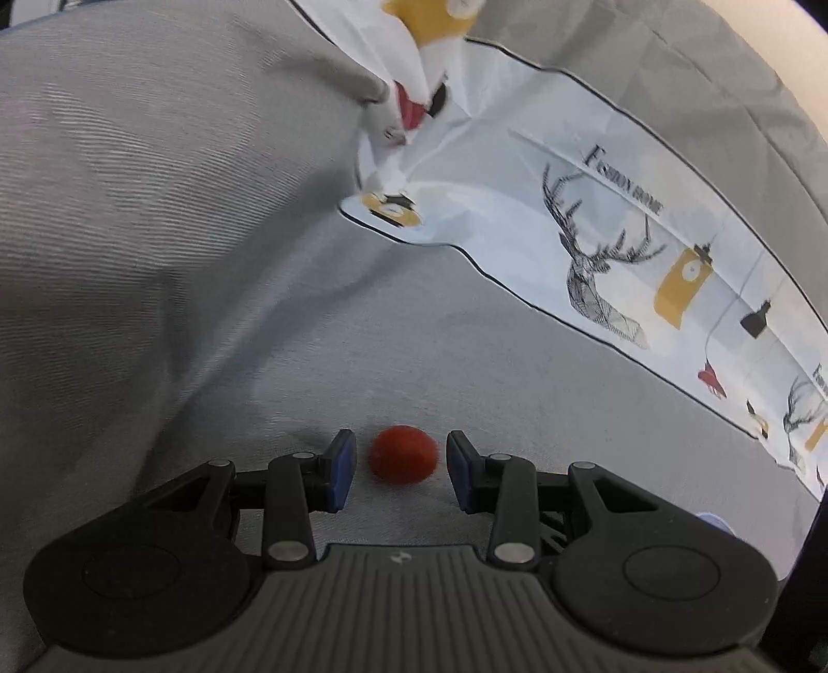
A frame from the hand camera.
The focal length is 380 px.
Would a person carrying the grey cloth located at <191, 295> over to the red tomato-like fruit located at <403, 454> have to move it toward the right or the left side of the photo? right
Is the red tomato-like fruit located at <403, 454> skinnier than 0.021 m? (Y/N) N.
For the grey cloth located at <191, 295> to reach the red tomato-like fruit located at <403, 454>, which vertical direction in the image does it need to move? down
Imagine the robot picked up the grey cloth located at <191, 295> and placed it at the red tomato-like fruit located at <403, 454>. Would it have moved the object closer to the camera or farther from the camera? farther
